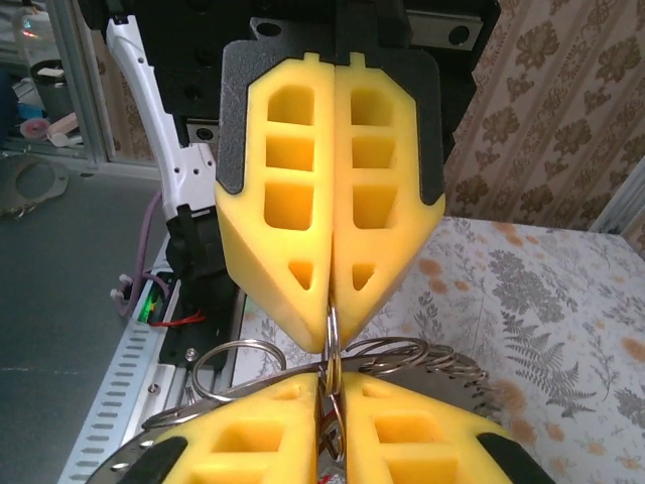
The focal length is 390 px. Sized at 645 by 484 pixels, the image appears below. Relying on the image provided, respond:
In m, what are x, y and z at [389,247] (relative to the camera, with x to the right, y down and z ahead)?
(0.014, 0.001, 0.084)

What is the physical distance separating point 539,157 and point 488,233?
0.185 meters

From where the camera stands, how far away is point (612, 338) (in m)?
0.556

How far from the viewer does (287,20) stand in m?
0.102

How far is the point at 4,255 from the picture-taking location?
50.7cm

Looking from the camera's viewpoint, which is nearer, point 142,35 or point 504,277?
point 142,35

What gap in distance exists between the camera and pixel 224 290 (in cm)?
45.9

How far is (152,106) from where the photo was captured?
0.381 m

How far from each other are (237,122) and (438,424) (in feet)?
0.235

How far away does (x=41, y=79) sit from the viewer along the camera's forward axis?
2.280ft

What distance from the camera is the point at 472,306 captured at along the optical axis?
565mm

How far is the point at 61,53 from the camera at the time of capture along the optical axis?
59.1cm

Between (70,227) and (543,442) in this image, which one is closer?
(543,442)

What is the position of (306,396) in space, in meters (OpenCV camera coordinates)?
(-0.004, 0.030, 0.077)

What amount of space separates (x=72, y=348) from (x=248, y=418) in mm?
450

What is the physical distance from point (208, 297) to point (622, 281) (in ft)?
2.204

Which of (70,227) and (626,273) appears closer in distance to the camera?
(70,227)

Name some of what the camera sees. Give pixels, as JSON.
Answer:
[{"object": "keyring", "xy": [330, 349]}]
